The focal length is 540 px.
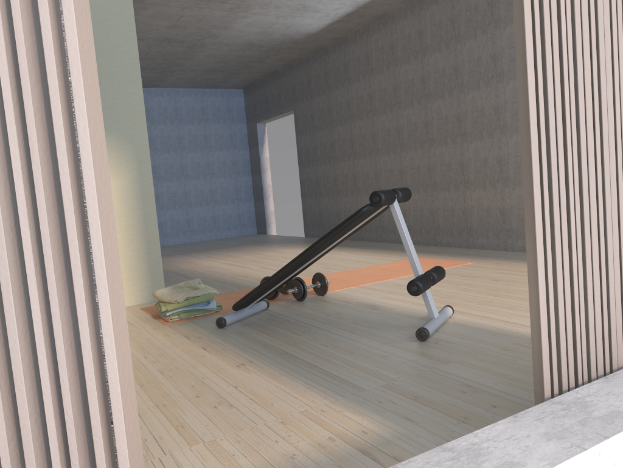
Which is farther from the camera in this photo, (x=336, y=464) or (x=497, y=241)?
(x=497, y=241)

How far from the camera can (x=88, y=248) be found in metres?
0.80

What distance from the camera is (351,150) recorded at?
7.43 m

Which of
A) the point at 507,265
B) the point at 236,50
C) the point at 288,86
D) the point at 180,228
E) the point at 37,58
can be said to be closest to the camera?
the point at 37,58

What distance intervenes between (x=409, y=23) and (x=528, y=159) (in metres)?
5.42

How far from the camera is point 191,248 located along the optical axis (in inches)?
341

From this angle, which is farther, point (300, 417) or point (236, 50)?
point (236, 50)

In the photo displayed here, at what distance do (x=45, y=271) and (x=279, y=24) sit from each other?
6261 mm

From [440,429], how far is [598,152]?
944 mm

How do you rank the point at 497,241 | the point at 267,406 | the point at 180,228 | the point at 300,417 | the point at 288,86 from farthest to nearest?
the point at 180,228 > the point at 288,86 > the point at 497,241 > the point at 267,406 > the point at 300,417

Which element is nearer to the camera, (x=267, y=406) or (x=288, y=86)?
(x=267, y=406)

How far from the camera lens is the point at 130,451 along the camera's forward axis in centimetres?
80

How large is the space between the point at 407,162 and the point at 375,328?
386 centimetres

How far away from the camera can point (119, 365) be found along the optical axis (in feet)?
2.57

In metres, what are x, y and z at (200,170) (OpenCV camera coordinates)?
(-2.04, -1.15, 9.89)

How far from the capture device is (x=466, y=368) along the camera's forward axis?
7.27 feet

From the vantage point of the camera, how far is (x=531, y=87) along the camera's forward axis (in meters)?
1.21

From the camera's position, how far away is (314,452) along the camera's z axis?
1.62m

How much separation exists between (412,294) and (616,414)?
5.02ft

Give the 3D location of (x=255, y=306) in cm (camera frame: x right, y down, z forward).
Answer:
(-37, 47, 352)

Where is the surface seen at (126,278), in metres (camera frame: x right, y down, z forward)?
(-1.44, 0.34, 4.20)

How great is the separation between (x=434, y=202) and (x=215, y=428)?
472cm

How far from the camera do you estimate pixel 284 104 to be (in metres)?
8.92
